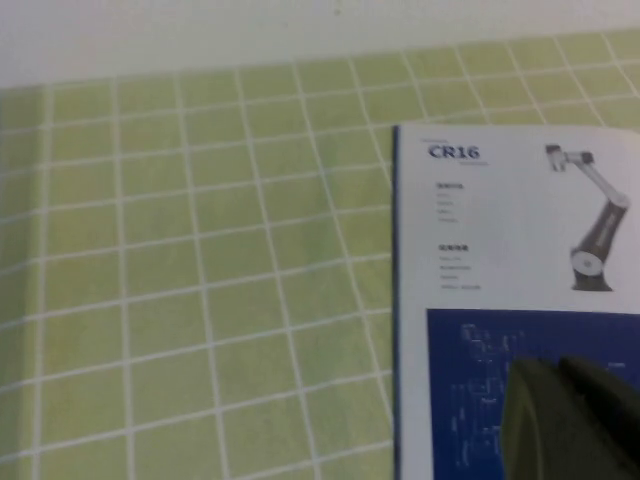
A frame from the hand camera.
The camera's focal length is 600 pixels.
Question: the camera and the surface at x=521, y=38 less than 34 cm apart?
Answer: no

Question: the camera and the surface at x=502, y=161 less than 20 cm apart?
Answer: no

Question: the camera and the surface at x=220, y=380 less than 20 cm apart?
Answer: no

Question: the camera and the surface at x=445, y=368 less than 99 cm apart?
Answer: yes

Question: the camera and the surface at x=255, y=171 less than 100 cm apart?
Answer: yes

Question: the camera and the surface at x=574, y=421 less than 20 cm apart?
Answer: yes

